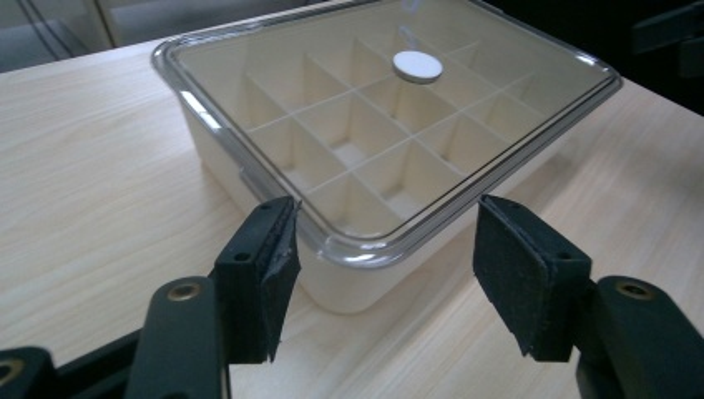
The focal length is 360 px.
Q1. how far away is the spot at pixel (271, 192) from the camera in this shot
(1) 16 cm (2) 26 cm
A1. 1

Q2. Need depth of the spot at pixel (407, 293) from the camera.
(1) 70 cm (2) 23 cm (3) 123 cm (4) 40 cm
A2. 2

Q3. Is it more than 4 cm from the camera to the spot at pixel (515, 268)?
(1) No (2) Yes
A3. 2

